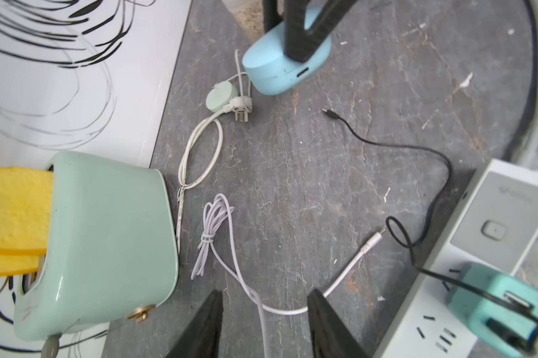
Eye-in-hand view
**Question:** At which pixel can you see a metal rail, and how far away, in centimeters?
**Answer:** Not in this picture.

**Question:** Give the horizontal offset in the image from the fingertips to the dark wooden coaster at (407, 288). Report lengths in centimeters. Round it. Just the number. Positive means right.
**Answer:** Can't see any dark wooden coaster.

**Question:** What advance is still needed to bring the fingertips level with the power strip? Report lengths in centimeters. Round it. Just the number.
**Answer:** 7

